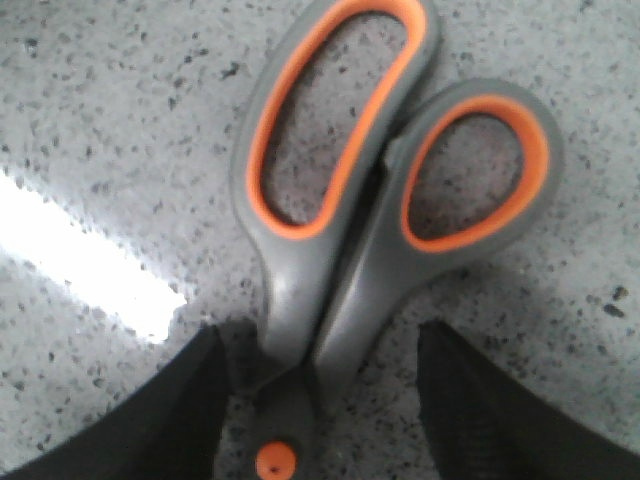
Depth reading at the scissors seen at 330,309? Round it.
The range from the camera to the scissors seen at 330,309 is 0.12 meters.
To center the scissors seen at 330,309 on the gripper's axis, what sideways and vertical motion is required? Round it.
To aim the arm at the scissors seen at 330,309, jog it 0.00 meters to the right and 0.01 meters up.
